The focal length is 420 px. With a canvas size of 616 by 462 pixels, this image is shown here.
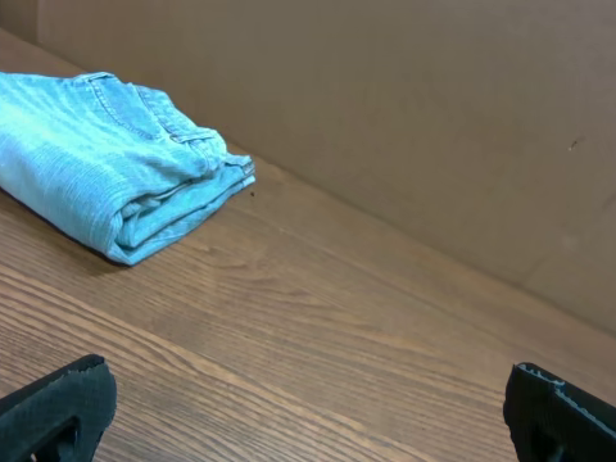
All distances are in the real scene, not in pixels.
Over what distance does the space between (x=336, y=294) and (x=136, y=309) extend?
19.9cm

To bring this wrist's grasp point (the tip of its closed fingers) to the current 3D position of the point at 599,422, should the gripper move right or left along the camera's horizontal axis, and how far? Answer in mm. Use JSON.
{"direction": "right", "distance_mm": 48}

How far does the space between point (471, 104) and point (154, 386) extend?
478mm

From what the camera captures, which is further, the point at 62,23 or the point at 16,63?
the point at 62,23

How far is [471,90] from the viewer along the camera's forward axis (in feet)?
1.696

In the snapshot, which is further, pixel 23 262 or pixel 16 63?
pixel 16 63

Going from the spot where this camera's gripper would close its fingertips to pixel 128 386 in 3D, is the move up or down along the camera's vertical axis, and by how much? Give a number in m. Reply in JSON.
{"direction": "down", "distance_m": 0.061}

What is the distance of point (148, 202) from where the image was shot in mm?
338

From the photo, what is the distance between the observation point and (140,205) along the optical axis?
0.327 m

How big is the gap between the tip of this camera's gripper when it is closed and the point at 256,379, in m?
0.220

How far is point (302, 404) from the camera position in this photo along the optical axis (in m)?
0.299

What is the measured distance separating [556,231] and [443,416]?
1.254 feet

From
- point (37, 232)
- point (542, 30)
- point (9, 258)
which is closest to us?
point (9, 258)

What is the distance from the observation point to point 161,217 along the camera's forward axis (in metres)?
0.358

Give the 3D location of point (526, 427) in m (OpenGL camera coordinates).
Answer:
(0.046, -0.042, -0.087)

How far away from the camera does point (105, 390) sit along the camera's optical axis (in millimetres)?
93

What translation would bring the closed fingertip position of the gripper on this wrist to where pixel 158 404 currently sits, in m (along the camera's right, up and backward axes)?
(-0.091, -0.072, -0.157)

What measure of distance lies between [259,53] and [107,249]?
357 mm

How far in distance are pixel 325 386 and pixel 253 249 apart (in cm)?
16.2

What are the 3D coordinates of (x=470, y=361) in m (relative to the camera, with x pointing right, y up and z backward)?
(0.171, -0.137, -0.435)

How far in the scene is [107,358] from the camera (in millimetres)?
262

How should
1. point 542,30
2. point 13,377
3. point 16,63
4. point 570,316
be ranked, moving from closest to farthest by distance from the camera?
point 13,377 < point 542,30 < point 16,63 < point 570,316

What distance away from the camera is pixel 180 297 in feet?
1.086

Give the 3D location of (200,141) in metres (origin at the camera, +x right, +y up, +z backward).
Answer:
(-0.115, 0.096, -0.449)

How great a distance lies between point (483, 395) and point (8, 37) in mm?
747

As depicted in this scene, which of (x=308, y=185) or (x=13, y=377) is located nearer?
(x=13, y=377)

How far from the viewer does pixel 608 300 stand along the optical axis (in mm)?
648
